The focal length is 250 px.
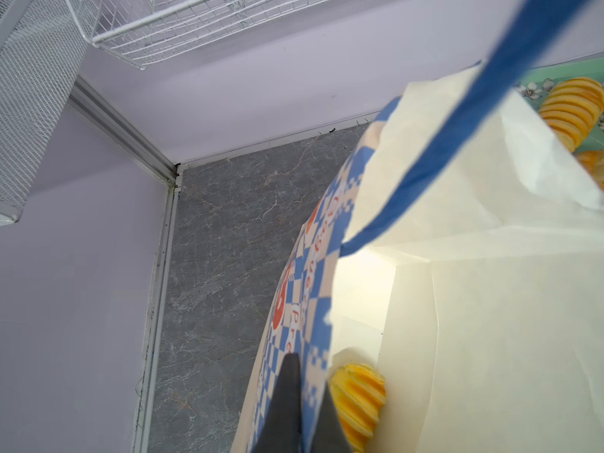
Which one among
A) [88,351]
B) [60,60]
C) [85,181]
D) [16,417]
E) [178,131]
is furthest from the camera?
[178,131]

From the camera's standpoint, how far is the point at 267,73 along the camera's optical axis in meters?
0.423

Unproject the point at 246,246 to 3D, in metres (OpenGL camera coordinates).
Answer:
(-0.099, -0.033, -0.454)

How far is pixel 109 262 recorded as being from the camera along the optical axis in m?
0.433

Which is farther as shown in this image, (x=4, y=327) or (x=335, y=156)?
(x=335, y=156)

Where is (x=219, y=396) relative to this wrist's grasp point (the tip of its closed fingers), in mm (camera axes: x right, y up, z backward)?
(-119, -184, -279)

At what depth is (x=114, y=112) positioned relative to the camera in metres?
0.448

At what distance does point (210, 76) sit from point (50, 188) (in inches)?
11.25

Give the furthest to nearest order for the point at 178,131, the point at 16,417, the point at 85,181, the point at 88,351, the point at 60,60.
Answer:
the point at 178,131
the point at 85,181
the point at 88,351
the point at 16,417
the point at 60,60

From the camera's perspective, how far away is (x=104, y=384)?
0.396 metres

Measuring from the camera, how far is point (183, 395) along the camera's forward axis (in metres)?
0.386

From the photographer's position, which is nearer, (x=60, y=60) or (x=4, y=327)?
(x=60, y=60)

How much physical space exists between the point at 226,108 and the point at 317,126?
179 mm

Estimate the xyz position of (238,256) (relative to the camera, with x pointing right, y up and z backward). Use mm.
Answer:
(-113, -50, -451)

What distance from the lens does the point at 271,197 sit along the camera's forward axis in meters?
0.479

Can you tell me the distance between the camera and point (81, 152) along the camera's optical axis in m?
0.408

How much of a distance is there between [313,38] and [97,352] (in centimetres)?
56.5

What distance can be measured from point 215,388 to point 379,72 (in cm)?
54.5

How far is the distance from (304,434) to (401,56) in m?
0.499

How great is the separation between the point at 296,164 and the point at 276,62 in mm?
163

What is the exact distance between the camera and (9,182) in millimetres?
183

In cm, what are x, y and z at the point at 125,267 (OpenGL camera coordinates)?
(-32.4, -6.9, -46.0)

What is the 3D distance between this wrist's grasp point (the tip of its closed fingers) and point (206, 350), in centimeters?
36.7

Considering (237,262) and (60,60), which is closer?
(60,60)

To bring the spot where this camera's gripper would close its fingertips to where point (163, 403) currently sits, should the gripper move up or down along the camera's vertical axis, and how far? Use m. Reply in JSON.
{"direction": "down", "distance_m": 0.203}

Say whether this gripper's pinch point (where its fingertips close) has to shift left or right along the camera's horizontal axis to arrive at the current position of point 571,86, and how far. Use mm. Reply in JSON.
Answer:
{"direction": "right", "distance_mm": 396}

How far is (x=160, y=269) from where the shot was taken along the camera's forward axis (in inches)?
19.83
